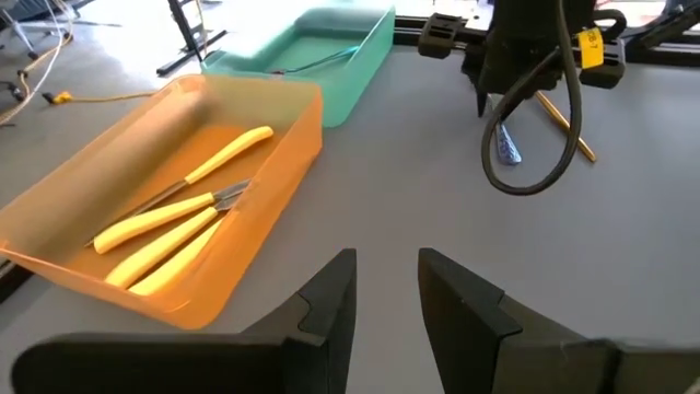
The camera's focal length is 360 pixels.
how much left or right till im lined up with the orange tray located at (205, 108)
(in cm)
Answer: Left 19.5 centimeters
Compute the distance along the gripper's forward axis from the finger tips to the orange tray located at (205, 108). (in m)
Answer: Around 0.352 meters
